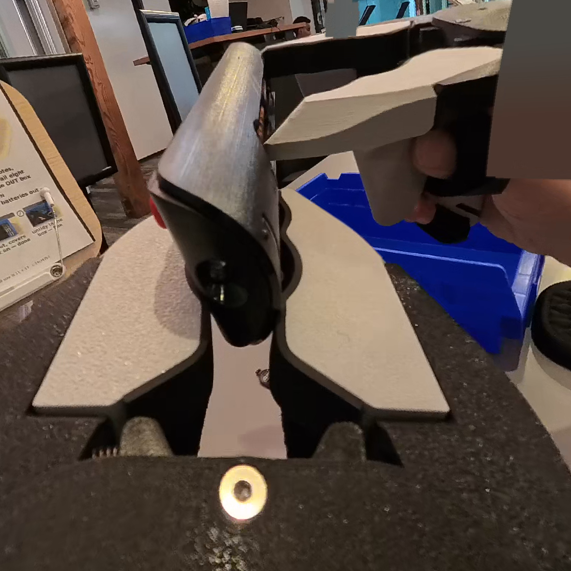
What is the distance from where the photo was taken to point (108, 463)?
0.055 metres

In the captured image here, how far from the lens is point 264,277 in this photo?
0.074m

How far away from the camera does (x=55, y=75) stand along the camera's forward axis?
2.566 feet

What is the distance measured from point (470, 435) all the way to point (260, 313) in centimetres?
4.0

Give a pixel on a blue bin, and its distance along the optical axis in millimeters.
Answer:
(437,261), 353 millimeters

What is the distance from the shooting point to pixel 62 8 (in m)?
2.241

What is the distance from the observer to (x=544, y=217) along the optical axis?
7.21 inches

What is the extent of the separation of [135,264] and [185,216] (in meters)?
0.031

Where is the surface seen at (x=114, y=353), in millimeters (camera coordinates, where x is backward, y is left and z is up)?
(-71, 32, -12)

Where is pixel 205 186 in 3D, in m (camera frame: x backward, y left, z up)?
(-0.067, 0.015, 0.018)

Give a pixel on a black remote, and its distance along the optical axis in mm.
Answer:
(225, 146), 81 mm

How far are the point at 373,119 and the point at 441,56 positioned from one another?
0.047 metres

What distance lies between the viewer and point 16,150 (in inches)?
14.45

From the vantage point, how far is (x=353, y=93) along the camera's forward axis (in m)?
0.121

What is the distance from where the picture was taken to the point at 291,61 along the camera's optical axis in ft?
0.647
